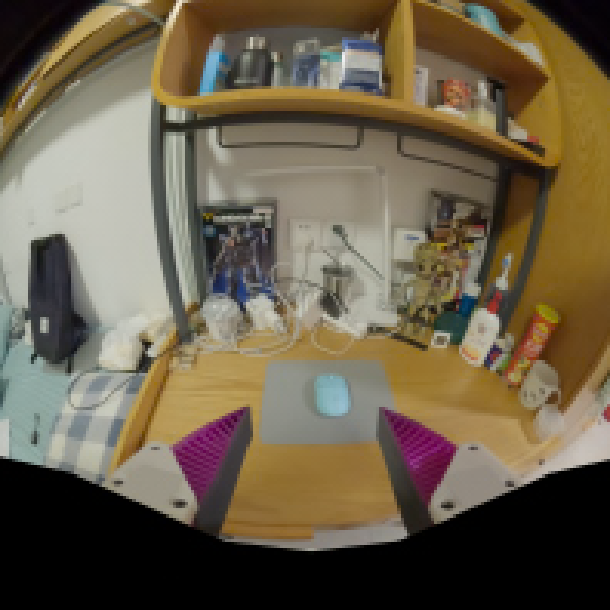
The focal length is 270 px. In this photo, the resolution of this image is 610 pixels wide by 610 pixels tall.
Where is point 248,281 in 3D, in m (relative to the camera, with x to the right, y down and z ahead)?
(-0.153, -0.062, 0.712)

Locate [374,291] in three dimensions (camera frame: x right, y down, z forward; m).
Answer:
(0.216, -0.044, 0.823)

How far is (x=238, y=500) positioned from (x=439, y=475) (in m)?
0.384

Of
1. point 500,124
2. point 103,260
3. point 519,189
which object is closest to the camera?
point 500,124

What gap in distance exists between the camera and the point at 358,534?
28.9 cm

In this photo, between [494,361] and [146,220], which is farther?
[146,220]

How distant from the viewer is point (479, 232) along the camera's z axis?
62.8 centimetres

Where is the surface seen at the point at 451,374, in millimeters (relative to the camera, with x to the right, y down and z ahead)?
(351, 167, 566)

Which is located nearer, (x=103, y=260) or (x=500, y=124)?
(x=500, y=124)

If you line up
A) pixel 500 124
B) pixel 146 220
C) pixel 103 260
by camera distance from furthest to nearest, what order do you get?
pixel 103 260, pixel 146 220, pixel 500 124

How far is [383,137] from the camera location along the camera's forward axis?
0.571 m

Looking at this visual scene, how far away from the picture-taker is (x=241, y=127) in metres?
0.555

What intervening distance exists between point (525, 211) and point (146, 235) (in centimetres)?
112.5

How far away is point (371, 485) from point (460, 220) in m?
0.662

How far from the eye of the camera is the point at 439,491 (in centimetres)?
6.8

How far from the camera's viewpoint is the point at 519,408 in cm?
44.8

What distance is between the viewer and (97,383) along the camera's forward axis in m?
0.547

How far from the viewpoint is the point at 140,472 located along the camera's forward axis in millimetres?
72

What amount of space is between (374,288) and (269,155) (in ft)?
1.627

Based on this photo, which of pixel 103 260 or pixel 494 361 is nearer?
pixel 494 361

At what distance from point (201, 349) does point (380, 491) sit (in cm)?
50.6

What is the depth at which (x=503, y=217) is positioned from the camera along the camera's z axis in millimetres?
622

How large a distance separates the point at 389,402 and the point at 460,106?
0.636m
